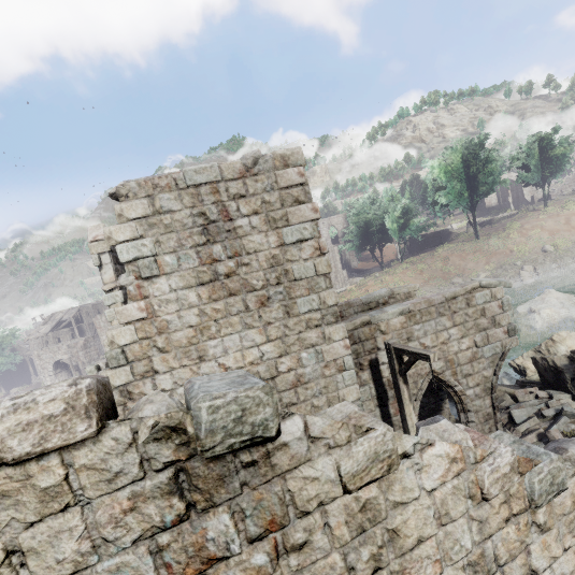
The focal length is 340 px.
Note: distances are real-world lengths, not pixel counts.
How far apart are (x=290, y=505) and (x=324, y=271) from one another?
18.8 feet

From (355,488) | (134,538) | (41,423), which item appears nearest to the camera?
(41,423)

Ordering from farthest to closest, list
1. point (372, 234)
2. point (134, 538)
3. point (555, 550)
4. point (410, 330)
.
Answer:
point (372, 234), point (410, 330), point (555, 550), point (134, 538)

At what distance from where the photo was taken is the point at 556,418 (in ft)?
35.0

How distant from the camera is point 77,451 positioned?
2.48 m

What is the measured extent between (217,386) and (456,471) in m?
2.89

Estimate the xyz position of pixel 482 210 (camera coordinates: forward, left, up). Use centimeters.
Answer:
(7774, -4361, 1720)

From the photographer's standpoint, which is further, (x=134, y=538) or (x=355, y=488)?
(x=355, y=488)

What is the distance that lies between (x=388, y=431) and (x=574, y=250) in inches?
1754

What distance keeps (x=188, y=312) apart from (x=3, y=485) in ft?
17.6

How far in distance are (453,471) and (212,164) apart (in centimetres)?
702

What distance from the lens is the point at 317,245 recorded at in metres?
8.21

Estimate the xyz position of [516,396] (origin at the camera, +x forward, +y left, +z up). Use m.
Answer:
(13.12, -8.92, -4.24)

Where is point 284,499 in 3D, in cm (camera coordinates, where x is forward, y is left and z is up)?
(301, 3, -191)

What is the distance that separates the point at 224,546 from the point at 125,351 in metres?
5.47

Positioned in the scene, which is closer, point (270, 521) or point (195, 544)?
point (195, 544)

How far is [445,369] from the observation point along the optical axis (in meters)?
10.4

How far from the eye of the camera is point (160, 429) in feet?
8.78

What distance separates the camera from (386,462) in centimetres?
336

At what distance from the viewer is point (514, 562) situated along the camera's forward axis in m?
4.07

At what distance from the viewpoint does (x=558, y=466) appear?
14.0 feet

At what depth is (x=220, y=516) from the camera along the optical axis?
9.21 feet

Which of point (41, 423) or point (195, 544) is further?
point (195, 544)
